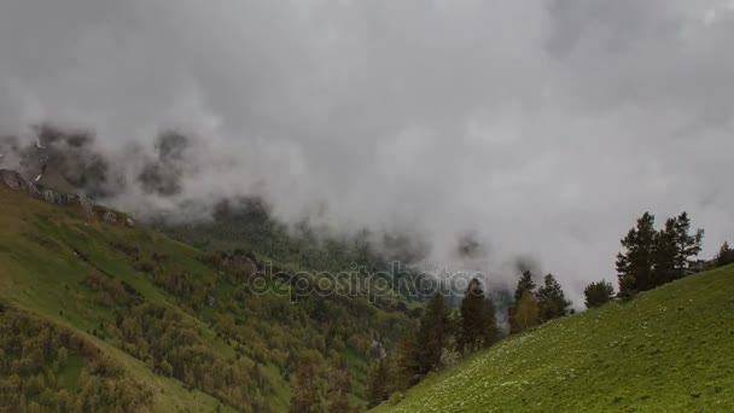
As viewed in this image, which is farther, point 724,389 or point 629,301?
point 629,301

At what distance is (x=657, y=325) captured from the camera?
4831cm

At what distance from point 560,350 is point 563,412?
68.3ft

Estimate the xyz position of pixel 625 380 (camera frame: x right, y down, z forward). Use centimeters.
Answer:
(1783, 1201, 3694)

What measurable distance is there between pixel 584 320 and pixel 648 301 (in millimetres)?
8465

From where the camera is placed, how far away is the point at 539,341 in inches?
2564

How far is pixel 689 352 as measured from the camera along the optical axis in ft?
128

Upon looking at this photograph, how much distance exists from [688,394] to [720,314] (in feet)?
55.7

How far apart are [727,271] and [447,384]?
32484 mm

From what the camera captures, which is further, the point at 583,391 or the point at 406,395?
the point at 406,395

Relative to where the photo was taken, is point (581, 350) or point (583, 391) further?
point (581, 350)

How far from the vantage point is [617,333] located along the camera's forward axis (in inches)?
2007

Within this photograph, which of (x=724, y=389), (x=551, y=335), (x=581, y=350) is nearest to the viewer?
(x=724, y=389)

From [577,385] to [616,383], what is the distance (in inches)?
116

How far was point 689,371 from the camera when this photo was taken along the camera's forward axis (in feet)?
116

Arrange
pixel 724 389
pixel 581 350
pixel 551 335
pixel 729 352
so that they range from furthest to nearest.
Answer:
pixel 551 335 → pixel 581 350 → pixel 729 352 → pixel 724 389

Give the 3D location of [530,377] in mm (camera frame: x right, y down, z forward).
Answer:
(13992, 14612, 45875)

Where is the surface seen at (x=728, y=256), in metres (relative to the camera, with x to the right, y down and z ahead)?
(49.80, 6.90, 73.88)

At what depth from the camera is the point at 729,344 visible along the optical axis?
37688 millimetres

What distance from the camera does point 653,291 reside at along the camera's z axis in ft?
213

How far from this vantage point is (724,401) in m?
28.6

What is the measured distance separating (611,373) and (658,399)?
7.45 m

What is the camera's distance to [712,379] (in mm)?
32750
